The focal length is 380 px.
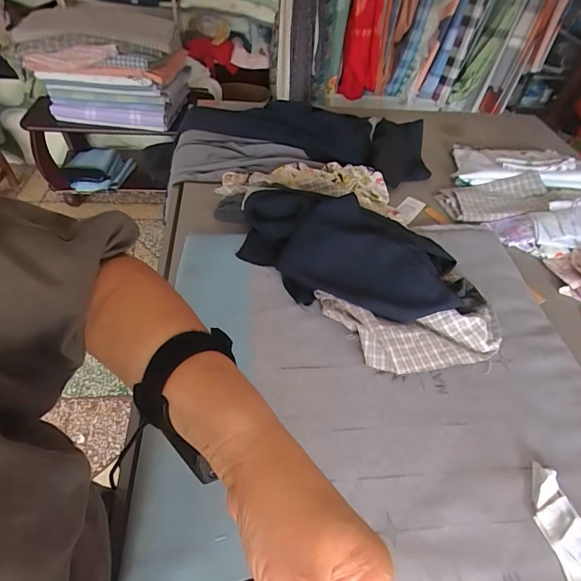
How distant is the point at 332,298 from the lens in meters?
0.668

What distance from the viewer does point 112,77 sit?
1654 mm

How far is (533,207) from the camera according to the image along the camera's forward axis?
934 millimetres

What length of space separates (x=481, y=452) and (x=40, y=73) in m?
2.209

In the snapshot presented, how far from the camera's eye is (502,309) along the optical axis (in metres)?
0.721

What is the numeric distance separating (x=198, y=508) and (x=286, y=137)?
87.9cm

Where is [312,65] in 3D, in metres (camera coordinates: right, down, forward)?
(0.136, -1.377, 2.324)

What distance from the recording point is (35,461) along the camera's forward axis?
23.1 centimetres

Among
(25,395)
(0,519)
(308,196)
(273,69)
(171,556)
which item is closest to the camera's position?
(0,519)

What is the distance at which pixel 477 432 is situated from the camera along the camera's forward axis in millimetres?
561

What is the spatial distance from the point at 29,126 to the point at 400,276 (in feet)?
6.115

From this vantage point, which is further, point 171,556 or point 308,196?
point 308,196

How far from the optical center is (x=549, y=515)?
1.583ft

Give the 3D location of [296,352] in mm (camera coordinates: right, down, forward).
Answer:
(10, 102, 619)

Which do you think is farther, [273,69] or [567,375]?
[273,69]

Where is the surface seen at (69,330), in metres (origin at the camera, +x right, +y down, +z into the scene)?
(-0.158, 0.029, 0.271)

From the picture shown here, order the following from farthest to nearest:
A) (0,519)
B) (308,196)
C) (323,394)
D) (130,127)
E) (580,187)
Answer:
(130,127) → (580,187) → (308,196) → (323,394) → (0,519)

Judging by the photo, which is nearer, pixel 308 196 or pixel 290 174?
pixel 308 196

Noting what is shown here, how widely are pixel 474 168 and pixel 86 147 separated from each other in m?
2.081

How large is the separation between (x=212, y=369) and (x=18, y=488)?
121mm

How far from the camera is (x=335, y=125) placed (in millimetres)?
1062

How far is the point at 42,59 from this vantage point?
164.9 centimetres

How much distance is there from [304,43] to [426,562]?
257.3cm
